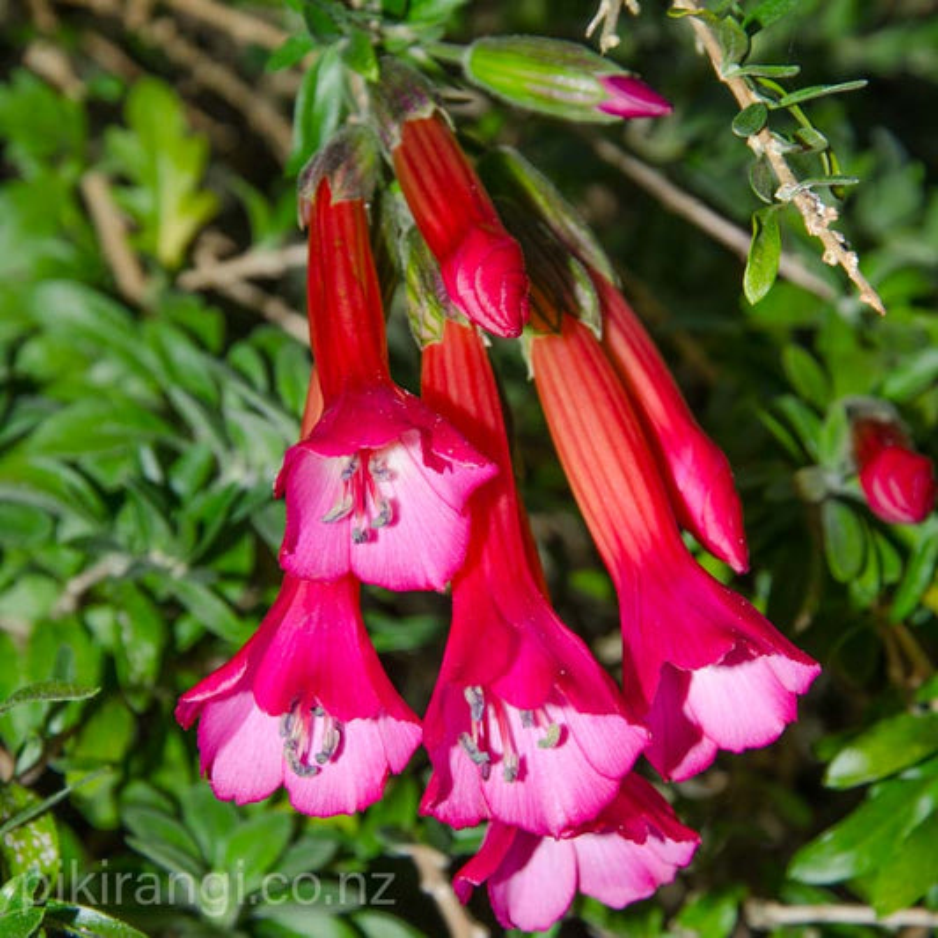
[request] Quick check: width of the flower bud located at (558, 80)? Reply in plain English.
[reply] About 9 millimetres, judging by the image.
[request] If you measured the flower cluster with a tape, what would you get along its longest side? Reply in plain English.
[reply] Around 96 millimetres, longest side.
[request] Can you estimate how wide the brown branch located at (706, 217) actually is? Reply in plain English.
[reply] Approximately 3 millimetres.
